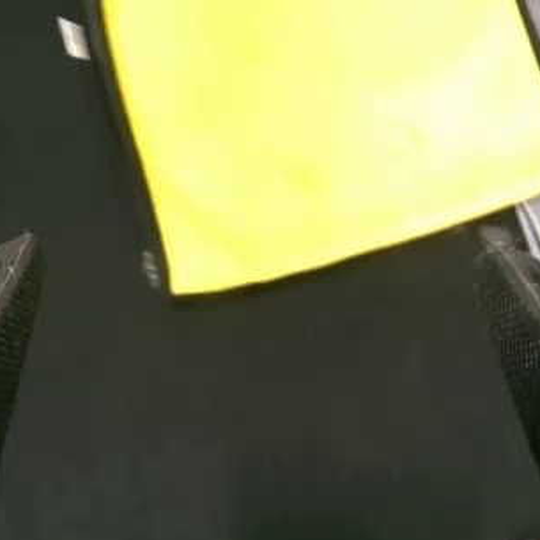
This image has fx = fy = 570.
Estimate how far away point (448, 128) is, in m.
0.387
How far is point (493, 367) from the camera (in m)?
0.376
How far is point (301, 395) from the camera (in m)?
0.367
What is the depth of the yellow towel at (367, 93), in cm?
39.9
